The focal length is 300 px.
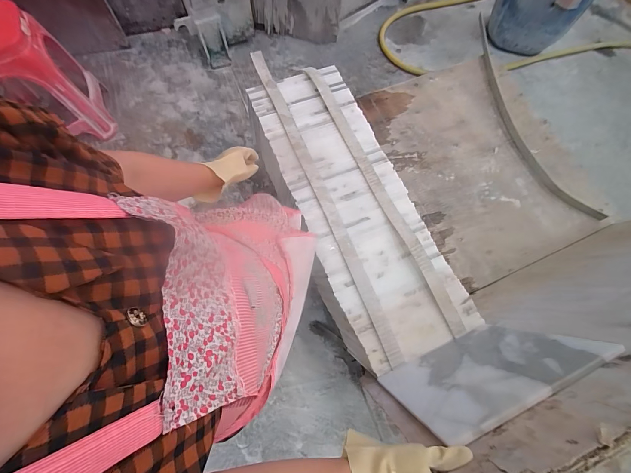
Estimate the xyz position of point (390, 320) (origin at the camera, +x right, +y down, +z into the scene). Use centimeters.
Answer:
(18.5, 20.6, 73.0)

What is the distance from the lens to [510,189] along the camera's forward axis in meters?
1.21

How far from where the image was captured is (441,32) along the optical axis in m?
1.82

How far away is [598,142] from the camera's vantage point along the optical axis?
1607 mm

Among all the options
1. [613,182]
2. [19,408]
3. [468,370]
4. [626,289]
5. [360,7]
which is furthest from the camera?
[360,7]

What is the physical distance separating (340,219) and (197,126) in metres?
1.12

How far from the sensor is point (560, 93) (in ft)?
5.64

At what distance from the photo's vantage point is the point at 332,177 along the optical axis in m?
0.84

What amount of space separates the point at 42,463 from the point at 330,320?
43.69 inches

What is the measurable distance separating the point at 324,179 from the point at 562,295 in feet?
2.17

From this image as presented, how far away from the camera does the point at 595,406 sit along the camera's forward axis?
36.4cm

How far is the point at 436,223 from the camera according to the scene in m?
1.15

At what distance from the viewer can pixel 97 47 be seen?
1638mm

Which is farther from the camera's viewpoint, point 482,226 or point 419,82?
point 419,82

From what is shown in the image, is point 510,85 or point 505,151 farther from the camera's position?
point 510,85

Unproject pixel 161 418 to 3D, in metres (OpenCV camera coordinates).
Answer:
(-0.095, 0.112, 0.184)

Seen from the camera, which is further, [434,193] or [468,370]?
[434,193]

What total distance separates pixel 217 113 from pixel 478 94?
4.164 ft

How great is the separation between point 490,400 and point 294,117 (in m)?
0.82

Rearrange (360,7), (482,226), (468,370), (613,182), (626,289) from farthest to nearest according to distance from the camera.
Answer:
(360,7)
(613,182)
(482,226)
(626,289)
(468,370)

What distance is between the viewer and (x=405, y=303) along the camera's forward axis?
2.440 ft

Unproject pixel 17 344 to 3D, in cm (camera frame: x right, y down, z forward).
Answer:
(-14.1, 5.1, 14.1)

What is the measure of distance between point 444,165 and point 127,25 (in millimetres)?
1878
